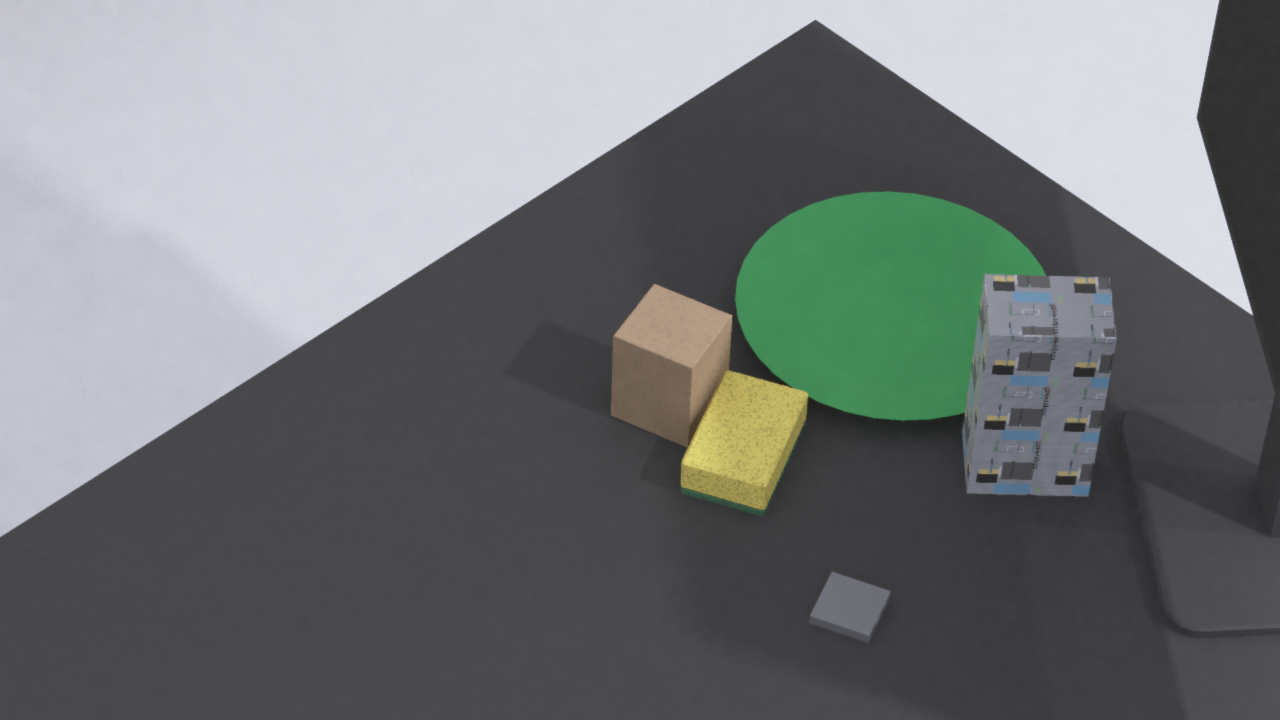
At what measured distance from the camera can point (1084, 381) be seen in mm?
2470

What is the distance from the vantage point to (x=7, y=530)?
361.6cm

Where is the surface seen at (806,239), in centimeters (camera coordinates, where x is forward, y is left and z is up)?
(272.0, -13.1, 9.5)

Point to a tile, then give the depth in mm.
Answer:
[850, 607], 2471 mm

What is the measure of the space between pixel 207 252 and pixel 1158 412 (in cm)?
157.8

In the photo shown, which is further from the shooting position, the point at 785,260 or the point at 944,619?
the point at 785,260

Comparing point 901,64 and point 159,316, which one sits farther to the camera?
point 901,64

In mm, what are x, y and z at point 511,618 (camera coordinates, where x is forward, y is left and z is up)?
(2466, 92, -184)

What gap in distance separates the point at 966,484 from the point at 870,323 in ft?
0.578

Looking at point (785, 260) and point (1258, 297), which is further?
point (785, 260)

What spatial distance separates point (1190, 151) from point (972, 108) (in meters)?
0.261

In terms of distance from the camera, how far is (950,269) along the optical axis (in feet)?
8.908

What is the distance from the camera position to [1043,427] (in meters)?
2.505

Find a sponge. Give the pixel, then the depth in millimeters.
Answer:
[744,443], 2541 millimeters

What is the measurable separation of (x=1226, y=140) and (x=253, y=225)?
5.352 ft

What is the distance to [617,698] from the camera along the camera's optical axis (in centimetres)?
241.9

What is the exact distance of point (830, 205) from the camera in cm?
273.8

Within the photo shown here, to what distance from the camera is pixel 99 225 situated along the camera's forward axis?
3.934m

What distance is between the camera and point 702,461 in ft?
8.291
